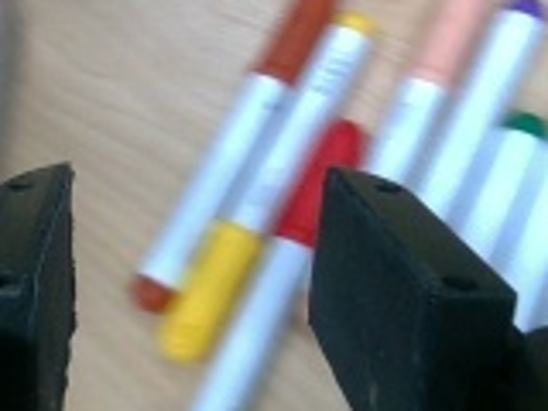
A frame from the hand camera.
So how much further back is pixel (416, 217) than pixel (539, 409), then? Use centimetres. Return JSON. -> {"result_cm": 2.2}
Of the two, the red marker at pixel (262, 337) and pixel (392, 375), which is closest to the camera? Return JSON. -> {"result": "pixel (392, 375)"}
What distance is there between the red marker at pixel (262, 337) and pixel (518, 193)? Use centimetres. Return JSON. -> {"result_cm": 9.2}
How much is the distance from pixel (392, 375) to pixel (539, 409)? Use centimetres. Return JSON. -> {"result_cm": 1.8}
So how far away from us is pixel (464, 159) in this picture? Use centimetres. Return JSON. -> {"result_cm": 25.4}
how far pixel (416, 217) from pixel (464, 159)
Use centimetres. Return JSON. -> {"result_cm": 16.8}
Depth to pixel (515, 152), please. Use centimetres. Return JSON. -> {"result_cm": 25.5}
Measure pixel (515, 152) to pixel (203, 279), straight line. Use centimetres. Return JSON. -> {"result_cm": 10.6}
